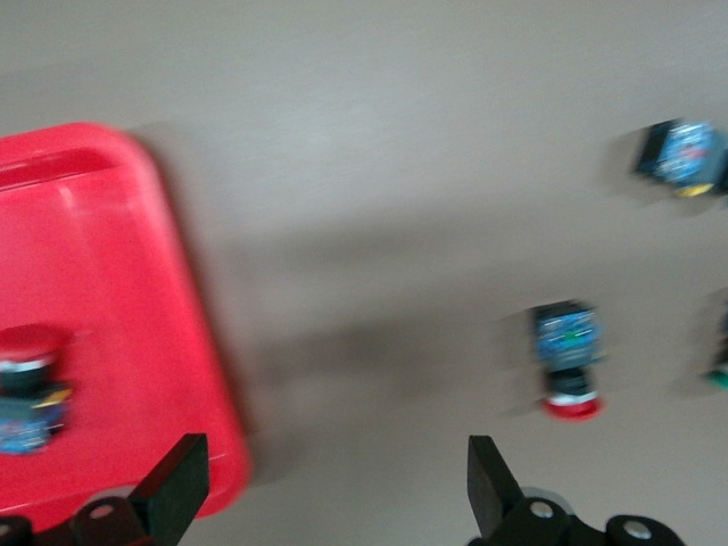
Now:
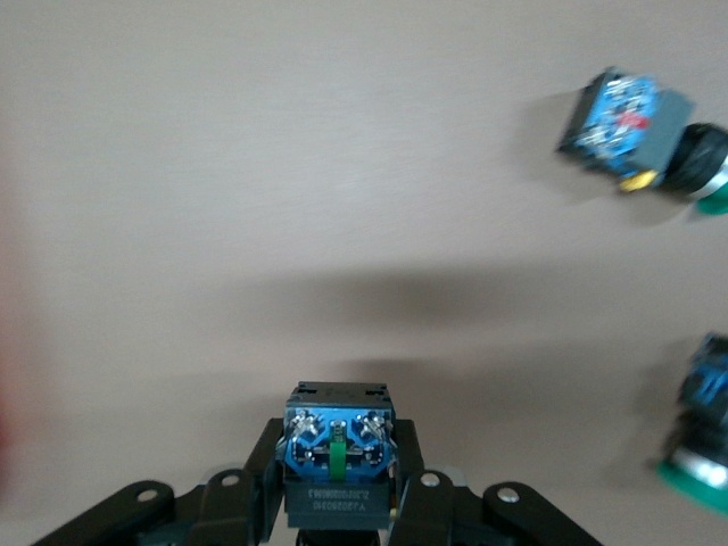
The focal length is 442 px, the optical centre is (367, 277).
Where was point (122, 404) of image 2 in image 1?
[338, 388]
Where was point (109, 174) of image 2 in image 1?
[317, 225]
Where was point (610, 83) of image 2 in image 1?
[675, 130]
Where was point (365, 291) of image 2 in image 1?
[506, 285]
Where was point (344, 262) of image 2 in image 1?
[490, 267]
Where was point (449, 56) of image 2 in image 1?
[555, 113]
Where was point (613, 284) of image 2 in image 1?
[673, 258]
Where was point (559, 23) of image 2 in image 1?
[629, 82]
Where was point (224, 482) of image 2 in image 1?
on the gripper
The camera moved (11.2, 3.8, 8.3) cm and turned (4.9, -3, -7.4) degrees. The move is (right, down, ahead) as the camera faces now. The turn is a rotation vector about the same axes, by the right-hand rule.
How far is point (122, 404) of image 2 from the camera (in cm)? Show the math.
Match in image 1: (338, 388)
Lens distortion: small
With the camera's turn undone = (338, 388) rotated by (-4.9, 3, 7.4) degrees = (344, 425)
Shift in x = 344 - 122 = 222 px
Pixels from centre = 344 - 367 = -23 px
Depth = (focal length × move right - pixels from centre × move ahead) / shift = (442 × 11.2 - (-23) × 8.3) / 222 = (4950.4 - (-190.9)) / 222 = 5141.3 / 222 = 23.2 cm
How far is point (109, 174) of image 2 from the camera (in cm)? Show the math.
Match in image 1: (317, 225)
Lens distortion: small
With the camera's turn undone = (317, 225) rotated by (-4.9, 3, 7.4) degrees = (345, 259)
Shift in x = 345 - 109 = 236 px
Pixels from centre = 345 - 367 = -22 px
Depth = (focal length × move right - pixels from centre × move ahead) / shift = (442 × 11.2 - (-22) × 8.3) / 236 = (4950.4 - (-182.6)) / 236 = 5133 / 236 = 21.8 cm
